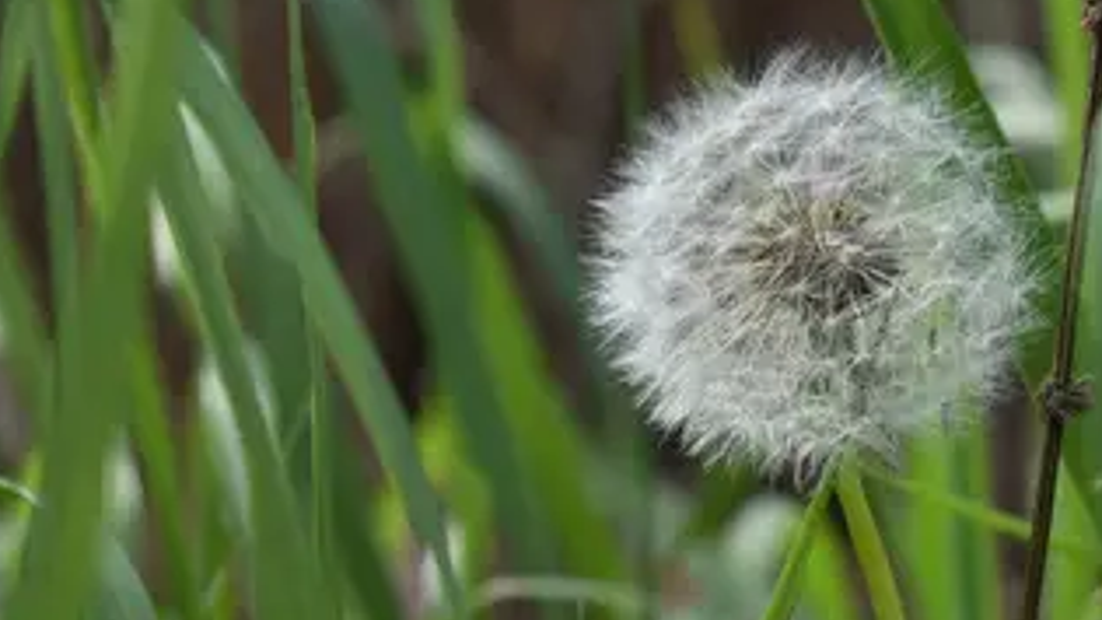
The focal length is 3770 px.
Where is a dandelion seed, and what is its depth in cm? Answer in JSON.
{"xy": [809, 267], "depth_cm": 39.9}
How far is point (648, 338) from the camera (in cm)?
41.1
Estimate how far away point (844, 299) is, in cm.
39.7
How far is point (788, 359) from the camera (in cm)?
39.7
